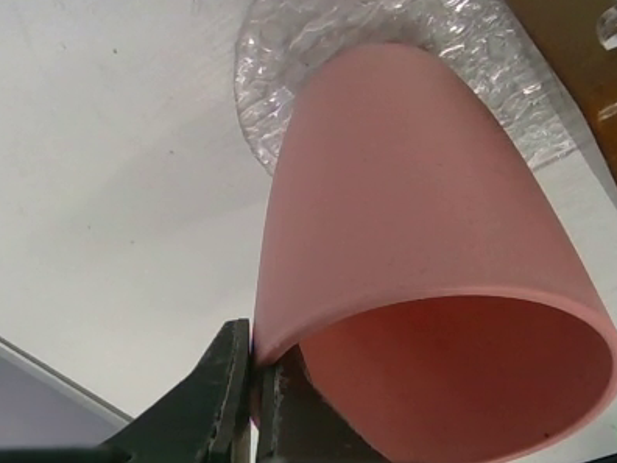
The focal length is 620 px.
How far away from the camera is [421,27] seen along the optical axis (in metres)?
0.20

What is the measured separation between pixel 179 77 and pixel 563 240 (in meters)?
0.14

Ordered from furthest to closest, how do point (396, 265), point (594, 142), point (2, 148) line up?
point (2, 148) → point (594, 142) → point (396, 265)

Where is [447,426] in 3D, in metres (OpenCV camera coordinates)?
(0.036, 0.050, 0.156)

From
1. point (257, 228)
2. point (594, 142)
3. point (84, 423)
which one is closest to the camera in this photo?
point (594, 142)

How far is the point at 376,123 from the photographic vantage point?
14.3cm

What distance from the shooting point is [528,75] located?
0.21 m

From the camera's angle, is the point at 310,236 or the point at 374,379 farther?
the point at 374,379

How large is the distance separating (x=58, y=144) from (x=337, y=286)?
15.5 centimetres

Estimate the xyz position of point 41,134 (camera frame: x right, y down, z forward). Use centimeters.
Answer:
(-9.7, -3.5, 21.9)

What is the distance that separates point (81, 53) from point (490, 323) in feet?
0.50

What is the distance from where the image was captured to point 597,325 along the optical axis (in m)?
0.11

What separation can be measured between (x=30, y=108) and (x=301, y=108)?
101 millimetres

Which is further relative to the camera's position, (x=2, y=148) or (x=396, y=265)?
(x=2, y=148)

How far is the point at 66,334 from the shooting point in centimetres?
29.4

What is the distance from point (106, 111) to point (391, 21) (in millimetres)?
101

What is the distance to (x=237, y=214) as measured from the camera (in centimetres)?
24.9

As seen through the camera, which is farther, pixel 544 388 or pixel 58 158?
pixel 58 158

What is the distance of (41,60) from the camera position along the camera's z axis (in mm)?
201

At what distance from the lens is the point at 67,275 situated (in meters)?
0.27

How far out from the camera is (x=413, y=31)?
200 millimetres

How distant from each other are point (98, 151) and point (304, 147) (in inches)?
4.18

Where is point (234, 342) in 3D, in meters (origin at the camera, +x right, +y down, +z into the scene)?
(-0.015, 0.023, 0.126)
